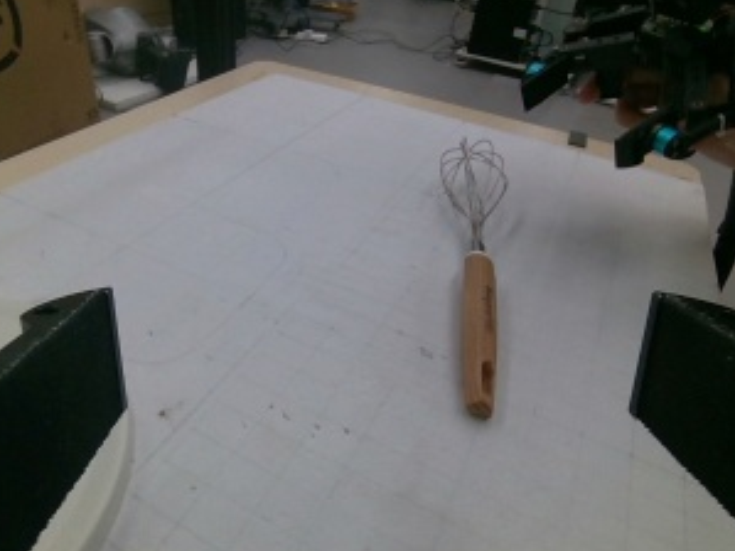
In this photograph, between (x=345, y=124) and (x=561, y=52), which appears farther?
(x=345, y=124)

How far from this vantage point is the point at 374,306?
1.110 feet

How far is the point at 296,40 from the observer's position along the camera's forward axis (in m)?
3.418

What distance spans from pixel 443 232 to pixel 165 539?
29.5 centimetres

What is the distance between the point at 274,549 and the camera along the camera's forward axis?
0.207m

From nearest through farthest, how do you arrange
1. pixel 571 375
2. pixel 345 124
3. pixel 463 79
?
1. pixel 571 375
2. pixel 345 124
3. pixel 463 79

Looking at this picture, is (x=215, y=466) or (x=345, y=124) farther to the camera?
(x=345, y=124)

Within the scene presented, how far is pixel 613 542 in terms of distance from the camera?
23.4 cm

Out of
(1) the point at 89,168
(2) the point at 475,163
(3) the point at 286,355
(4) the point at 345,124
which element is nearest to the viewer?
(3) the point at 286,355

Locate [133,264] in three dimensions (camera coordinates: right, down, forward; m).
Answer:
(-0.153, -0.007, 0.338)

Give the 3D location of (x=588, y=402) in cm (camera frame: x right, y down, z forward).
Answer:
(12.0, 6.9, 30.0)

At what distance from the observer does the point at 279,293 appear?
335 millimetres

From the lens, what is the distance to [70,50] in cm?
168.6

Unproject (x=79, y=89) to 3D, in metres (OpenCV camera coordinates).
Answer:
(-0.998, -0.644, 1.777)

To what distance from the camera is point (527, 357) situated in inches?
12.61

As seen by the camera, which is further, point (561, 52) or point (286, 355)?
point (561, 52)

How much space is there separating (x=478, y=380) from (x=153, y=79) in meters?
2.439

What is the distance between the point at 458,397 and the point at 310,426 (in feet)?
0.268

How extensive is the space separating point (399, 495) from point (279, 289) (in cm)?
15.3

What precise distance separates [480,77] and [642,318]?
3155mm

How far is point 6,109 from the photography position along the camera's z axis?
1525 mm

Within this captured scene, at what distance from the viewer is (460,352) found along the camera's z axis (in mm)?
315

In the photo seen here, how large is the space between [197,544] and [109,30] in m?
2.564
